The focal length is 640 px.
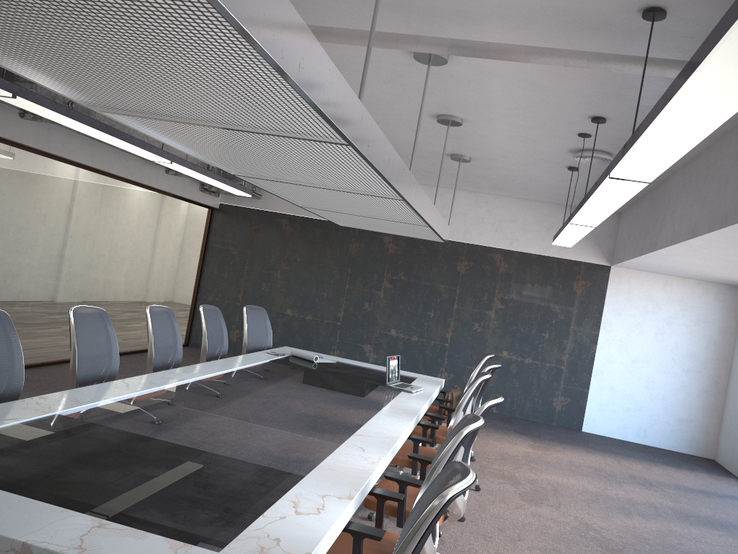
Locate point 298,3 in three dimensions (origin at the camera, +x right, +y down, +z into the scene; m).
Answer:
(-0.45, -1.74, 4.07)

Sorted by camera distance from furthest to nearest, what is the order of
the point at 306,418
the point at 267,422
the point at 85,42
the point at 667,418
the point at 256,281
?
1. the point at 256,281
2. the point at 667,418
3. the point at 306,418
4. the point at 267,422
5. the point at 85,42

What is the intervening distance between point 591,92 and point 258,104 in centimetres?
309

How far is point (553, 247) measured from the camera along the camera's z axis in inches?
389

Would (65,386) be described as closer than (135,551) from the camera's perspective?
No

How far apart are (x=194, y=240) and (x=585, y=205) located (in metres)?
7.73

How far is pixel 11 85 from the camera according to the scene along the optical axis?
4.10 metres

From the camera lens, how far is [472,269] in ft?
33.2

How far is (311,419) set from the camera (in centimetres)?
413

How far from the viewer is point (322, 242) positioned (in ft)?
34.9

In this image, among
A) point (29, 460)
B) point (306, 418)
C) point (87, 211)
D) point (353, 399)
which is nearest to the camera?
point (29, 460)

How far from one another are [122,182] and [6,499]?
6.94 meters

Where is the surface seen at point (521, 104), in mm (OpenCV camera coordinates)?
(1263, -1430, 5296)

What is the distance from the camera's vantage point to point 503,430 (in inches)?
342

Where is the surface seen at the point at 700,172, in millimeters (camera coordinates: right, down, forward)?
(2934, -927, 5650)

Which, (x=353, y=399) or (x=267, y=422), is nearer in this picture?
(x=267, y=422)

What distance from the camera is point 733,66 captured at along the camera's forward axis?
1.74 metres

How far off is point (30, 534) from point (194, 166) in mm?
5004

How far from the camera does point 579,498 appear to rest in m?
6.07

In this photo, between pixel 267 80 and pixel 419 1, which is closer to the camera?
pixel 267 80

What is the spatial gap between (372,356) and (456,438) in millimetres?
7664

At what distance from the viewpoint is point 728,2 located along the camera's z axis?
10.3ft

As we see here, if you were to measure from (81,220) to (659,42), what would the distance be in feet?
21.9
